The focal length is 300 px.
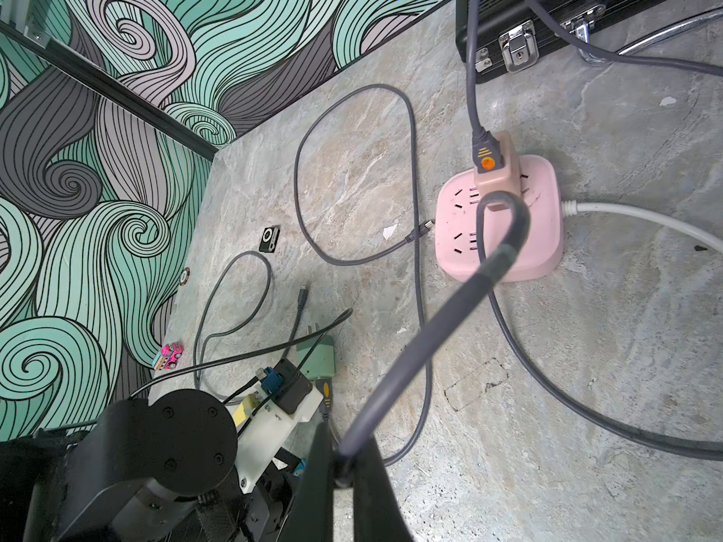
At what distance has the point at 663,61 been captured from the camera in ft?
0.85

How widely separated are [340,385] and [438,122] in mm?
312

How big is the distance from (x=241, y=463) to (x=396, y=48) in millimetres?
532

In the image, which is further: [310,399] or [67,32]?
[67,32]

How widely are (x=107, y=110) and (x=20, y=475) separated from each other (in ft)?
2.39

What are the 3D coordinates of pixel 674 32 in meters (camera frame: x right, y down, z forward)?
(0.249, -0.178, 0.259)

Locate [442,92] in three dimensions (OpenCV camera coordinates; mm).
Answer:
(99, -208, 386)

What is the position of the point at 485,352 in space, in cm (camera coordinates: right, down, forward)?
(10.4, 6.5, 27.0)

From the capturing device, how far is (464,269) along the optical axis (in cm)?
27.2

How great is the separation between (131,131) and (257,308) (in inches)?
21.81

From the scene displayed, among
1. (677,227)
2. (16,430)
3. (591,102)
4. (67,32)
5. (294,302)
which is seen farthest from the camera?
(67,32)

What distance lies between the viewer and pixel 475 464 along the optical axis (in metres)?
0.25

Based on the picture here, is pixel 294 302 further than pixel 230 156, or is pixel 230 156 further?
pixel 230 156

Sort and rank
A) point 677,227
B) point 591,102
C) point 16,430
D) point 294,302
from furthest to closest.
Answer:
point 16,430
point 294,302
point 591,102
point 677,227

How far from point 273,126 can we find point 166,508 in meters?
0.62

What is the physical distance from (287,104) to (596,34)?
53.8 cm

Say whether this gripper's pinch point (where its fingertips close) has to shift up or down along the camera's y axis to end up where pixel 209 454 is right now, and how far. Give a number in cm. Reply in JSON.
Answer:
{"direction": "down", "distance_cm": 4.7}

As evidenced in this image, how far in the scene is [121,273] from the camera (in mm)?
626

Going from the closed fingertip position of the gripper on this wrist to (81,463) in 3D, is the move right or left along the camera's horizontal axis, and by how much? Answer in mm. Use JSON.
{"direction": "left", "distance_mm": 134}

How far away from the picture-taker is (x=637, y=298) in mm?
227

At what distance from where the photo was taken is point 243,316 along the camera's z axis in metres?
0.48

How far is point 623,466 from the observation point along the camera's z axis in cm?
20.6

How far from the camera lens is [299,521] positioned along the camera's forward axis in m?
0.06

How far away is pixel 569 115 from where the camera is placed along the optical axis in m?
0.29

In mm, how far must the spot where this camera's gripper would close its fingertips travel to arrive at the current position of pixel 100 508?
134

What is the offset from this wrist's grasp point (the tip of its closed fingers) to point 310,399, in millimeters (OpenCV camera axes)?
(-40, 58, 176)
